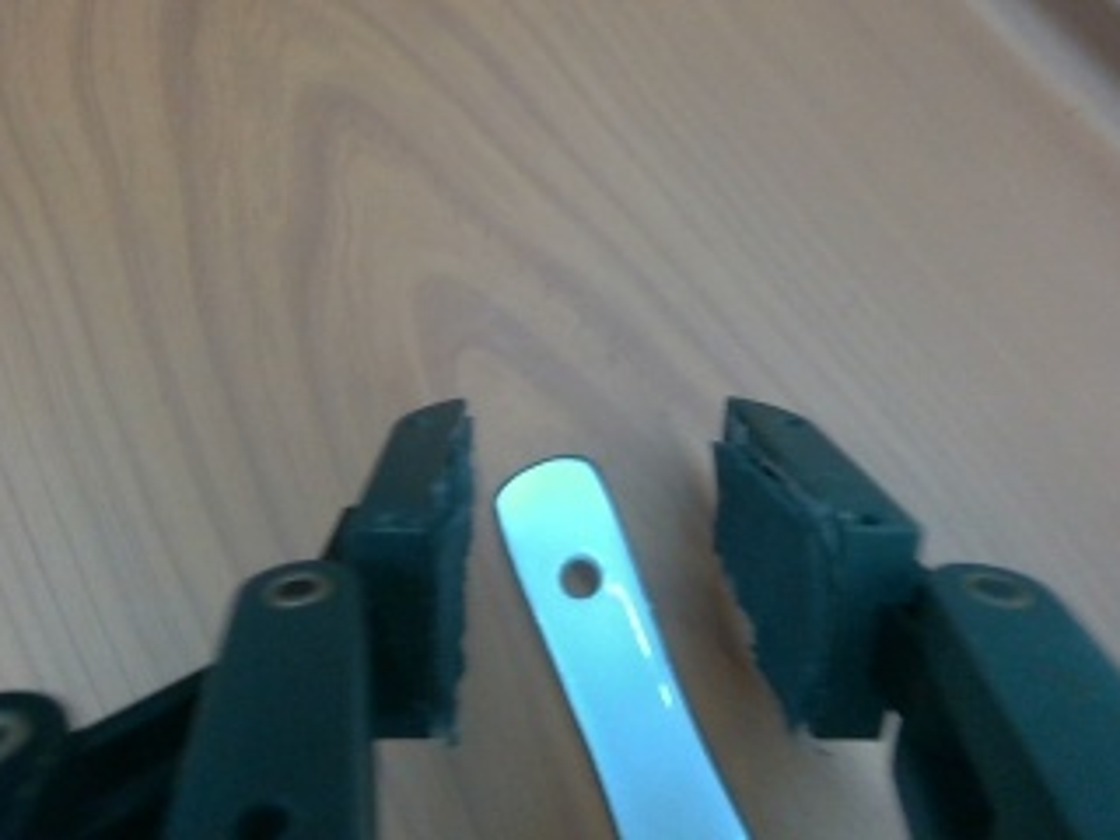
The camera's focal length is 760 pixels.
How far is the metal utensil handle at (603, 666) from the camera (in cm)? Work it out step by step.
Real size ≈ 1.7 cm
Edge pixels: (560, 684), (664, 642)
Apparent size = √((664 - 560)² + (684 - 642)²) = 112 px
Distance from the camera = focal length × real size / apparent size = 760 × 1.7 / 112 = 11.5 cm
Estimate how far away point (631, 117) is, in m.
0.14
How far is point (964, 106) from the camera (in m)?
0.14
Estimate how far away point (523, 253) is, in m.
0.14
